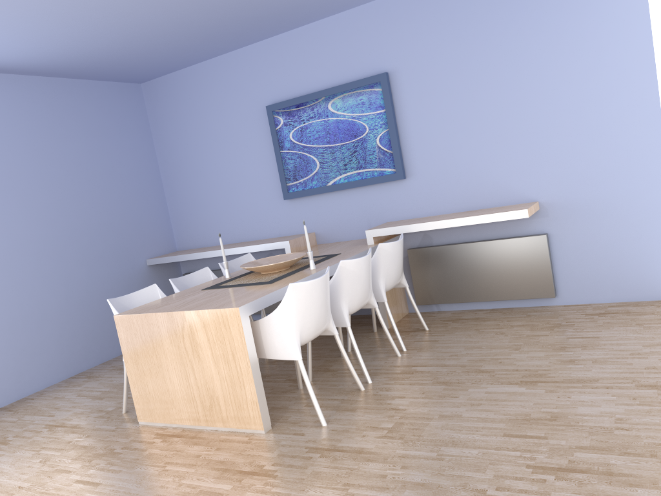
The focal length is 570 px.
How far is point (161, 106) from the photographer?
241 inches

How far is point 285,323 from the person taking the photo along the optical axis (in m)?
3.13

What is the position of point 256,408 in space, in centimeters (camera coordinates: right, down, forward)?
(-40, 88, 313)

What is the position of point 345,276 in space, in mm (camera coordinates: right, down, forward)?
(92, 177, 3615)

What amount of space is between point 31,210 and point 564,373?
14.5 feet

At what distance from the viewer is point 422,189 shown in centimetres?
489

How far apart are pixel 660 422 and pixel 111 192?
5030 millimetres

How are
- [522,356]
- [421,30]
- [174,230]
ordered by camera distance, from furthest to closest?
[174,230] → [421,30] → [522,356]

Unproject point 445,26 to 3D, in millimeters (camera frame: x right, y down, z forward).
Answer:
(915, -1755, 4545)

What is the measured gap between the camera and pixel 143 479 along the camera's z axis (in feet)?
9.40

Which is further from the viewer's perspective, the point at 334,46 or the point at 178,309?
the point at 334,46

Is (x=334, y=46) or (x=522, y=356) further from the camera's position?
(x=334, y=46)

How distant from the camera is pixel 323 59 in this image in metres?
5.11

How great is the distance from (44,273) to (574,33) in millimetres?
4700

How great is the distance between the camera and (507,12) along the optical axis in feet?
14.1

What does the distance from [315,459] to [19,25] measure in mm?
3417

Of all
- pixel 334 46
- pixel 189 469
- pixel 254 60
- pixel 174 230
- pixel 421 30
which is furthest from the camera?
pixel 174 230

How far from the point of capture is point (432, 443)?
2.68 meters

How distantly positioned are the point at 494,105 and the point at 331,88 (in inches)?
56.0

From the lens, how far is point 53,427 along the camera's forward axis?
153 inches

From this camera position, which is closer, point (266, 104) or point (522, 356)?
point (522, 356)

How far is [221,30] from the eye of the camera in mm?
4825

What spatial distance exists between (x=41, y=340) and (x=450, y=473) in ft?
12.9
